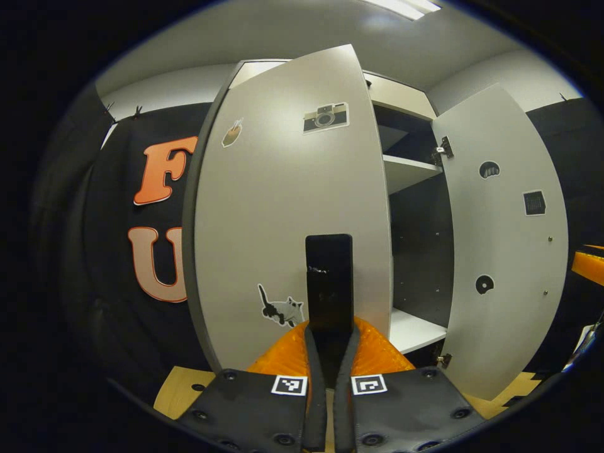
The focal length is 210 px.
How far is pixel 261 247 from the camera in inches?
5.80

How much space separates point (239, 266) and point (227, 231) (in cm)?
3.3

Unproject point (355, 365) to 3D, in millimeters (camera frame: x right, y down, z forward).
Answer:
(21, 72, 68)

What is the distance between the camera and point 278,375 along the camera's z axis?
61 millimetres

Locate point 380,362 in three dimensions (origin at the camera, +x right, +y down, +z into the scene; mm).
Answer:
(34, 72, 68)

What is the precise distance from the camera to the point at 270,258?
14.5 cm

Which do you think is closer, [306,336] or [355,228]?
[306,336]

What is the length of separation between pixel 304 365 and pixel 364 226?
10.1 centimetres

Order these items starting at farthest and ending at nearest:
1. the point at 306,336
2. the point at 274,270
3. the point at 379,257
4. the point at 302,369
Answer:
the point at 274,270, the point at 379,257, the point at 306,336, the point at 302,369

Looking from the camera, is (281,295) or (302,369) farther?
(281,295)

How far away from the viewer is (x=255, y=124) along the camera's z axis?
0.163 meters

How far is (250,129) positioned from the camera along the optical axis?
0.537ft

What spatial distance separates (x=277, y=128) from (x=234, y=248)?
12.1 centimetres

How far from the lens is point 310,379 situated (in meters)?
0.061

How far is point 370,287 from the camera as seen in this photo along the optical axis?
4.81 inches

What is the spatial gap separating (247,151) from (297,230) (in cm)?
9.1

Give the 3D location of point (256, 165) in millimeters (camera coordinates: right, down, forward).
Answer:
(-38, -56, 156)

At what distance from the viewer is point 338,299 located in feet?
0.338

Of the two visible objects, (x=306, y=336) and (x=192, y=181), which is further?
(x=192, y=181)

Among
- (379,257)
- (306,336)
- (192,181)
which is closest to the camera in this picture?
(306,336)

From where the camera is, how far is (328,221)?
13.6cm

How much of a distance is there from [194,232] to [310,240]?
0.115m
